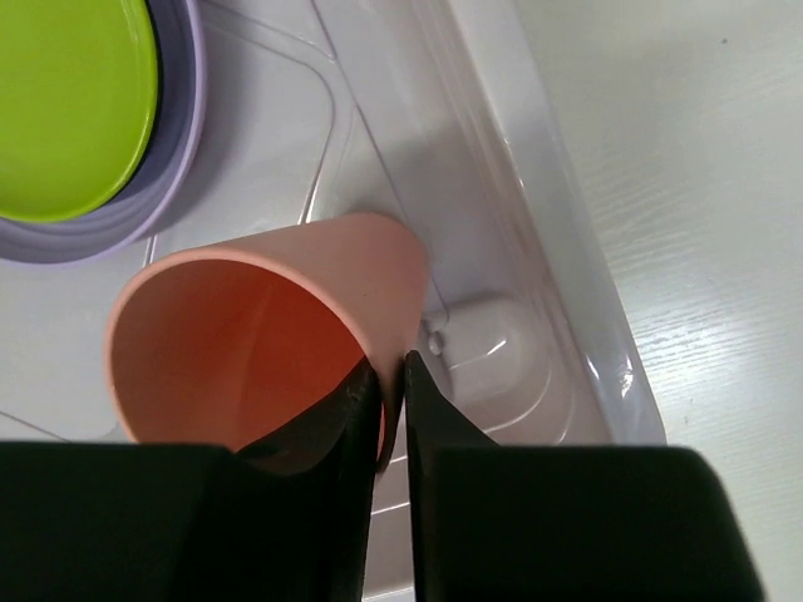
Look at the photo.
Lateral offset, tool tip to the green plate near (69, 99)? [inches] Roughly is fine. 6 inches to the left, approximately.
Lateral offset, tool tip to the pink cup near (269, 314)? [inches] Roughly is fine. 2 inches to the left, approximately.
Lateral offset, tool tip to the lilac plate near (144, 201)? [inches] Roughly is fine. 5 inches to the left, approximately.
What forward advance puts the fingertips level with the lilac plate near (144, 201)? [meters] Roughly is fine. The lilac plate near (144, 201): 0.11 meters.
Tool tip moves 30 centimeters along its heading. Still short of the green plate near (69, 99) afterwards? no
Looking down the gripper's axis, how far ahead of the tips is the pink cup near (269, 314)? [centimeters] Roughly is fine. Estimated 4 centimeters.
